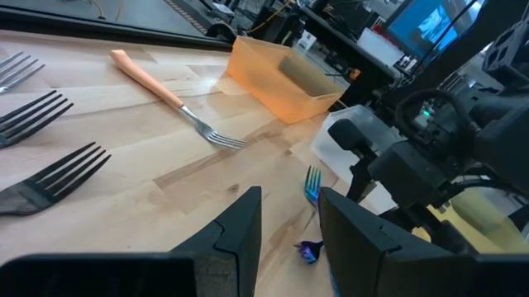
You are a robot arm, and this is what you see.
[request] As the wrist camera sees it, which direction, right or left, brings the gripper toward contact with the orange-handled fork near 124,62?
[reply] left
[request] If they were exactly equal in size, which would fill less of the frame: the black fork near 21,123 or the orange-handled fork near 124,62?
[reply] the orange-handled fork
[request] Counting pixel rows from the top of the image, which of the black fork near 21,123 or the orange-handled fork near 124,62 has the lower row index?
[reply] the orange-handled fork
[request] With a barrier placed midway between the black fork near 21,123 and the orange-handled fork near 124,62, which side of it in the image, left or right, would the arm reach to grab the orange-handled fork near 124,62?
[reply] right
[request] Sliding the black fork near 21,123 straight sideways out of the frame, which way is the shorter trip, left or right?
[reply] left
